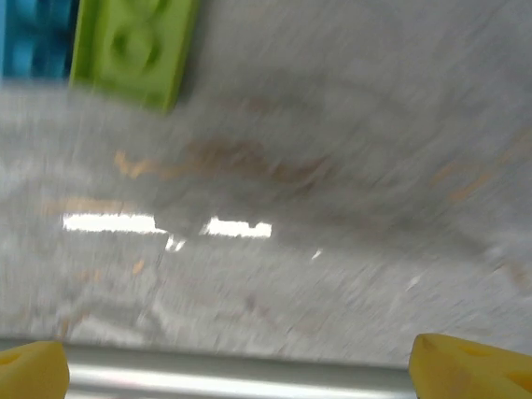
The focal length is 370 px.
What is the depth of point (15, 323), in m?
0.165
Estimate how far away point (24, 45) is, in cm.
9.8
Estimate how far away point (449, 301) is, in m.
0.137
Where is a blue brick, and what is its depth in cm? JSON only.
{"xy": [5, 30], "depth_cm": 9.2}
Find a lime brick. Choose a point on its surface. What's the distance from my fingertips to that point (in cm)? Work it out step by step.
Where the fingertips would meet: pixel (238, 355), depth ≈ 9.3 cm
Lime brick: pixel (135, 39), depth ≈ 10.9 cm
Ahead = object depth − fingertip depth = 10.9 − 9.3 = 1.6 cm
Right of the fingertips ≈ -3.1 cm
Down from the fingertips ≈ -8.9 cm
Straight-line distance = √(ahead² + right² + down²) = √(1.6² + (-3.1)² + (-8.9)²) = 9.6 cm
